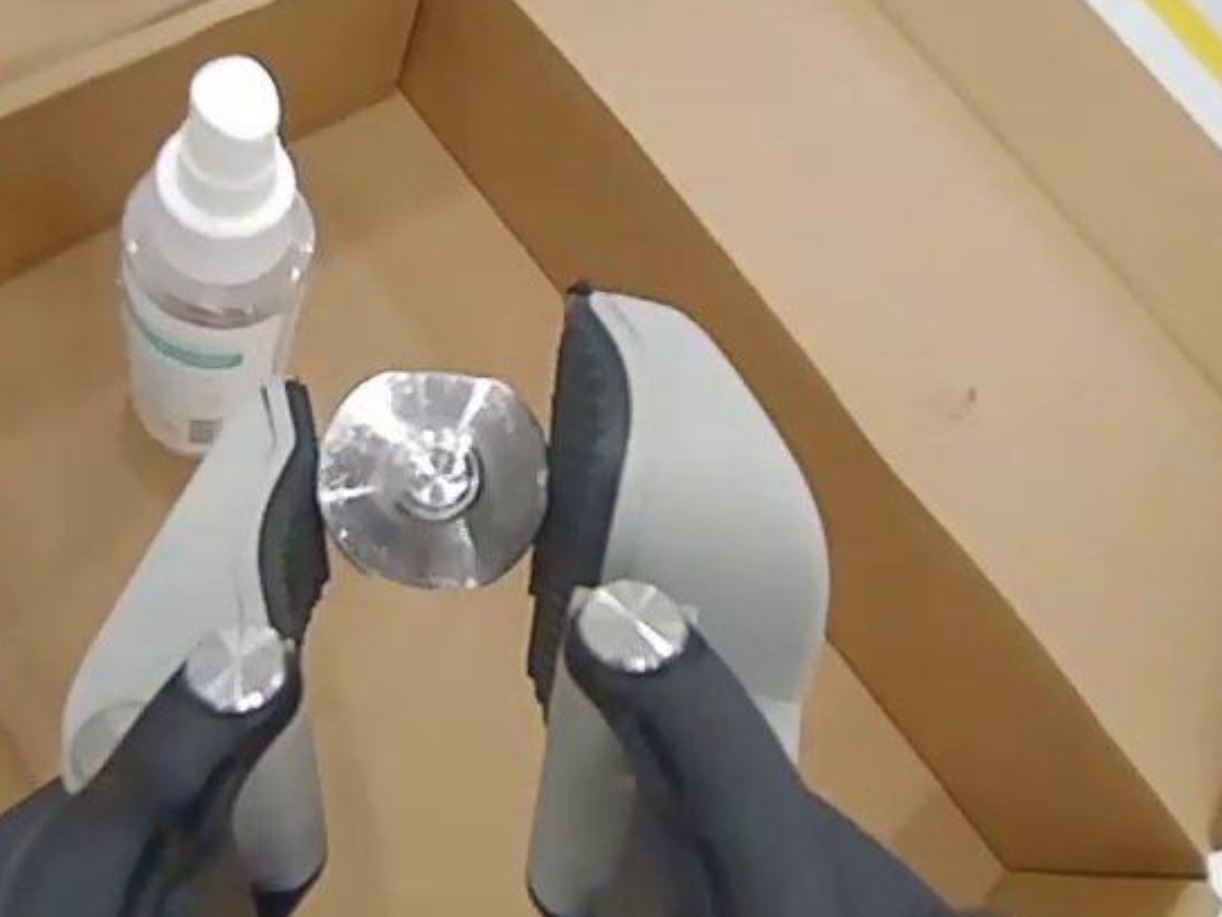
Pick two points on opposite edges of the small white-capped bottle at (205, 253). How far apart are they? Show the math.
Physical size ~ 3.7 cm
Endpoints: (119, 232), (307, 278)
Size in the image = sqrt((307 - 119)**2 + (278 - 232)**2) = 194 px
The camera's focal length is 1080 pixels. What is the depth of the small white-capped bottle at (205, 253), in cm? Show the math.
Depth = focal length * physical size / size in the image = 1080 * 3.7 / 194 = 20.6 cm
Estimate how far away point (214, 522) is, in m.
0.105
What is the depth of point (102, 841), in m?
0.074
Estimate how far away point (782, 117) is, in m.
0.333
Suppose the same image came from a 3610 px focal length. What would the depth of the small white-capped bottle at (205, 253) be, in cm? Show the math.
Depth = focal length * physical size / size in the image = 3610 * 3.7 / 194 = 68.9 cm
